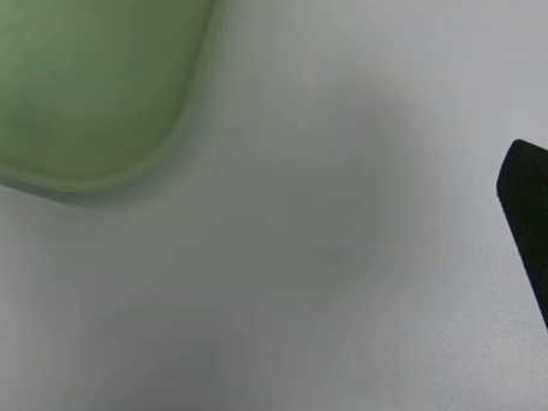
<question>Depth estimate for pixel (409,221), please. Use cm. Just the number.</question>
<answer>22.2</answer>
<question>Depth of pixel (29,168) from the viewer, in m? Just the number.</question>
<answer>0.224</answer>
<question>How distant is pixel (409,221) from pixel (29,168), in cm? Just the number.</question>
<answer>10.8</answer>
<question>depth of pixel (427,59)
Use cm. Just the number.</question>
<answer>22.6</answer>
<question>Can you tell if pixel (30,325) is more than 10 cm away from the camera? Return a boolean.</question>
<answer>true</answer>
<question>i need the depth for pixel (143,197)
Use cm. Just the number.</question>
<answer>22.4</answer>
